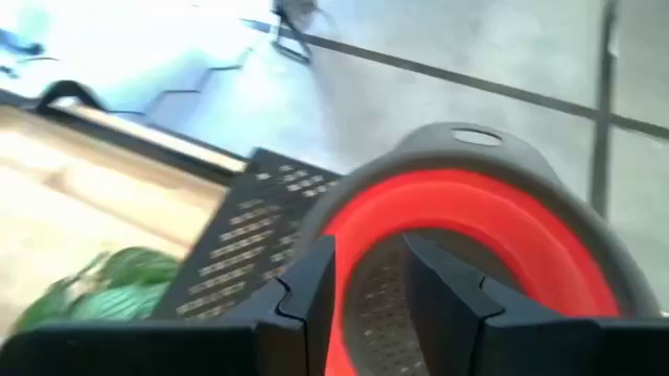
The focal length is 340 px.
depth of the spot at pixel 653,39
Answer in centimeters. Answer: 198.9 cm.
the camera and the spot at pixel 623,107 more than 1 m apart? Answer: Yes.
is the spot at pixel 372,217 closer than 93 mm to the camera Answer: No.
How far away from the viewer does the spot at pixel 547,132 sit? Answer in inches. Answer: 64.1 in.
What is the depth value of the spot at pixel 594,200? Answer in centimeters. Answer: 145.0 cm.
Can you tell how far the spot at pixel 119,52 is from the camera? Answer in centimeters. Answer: 189.9 cm.
